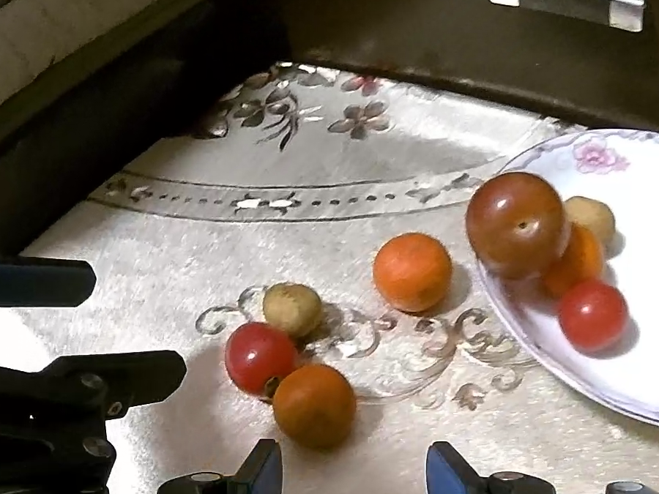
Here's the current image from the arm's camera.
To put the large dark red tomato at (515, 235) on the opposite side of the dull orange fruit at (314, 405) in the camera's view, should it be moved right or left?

left

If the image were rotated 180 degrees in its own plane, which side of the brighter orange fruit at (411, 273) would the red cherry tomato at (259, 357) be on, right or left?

right

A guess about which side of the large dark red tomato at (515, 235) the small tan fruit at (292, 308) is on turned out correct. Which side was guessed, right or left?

left

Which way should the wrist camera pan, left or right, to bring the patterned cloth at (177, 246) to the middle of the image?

left

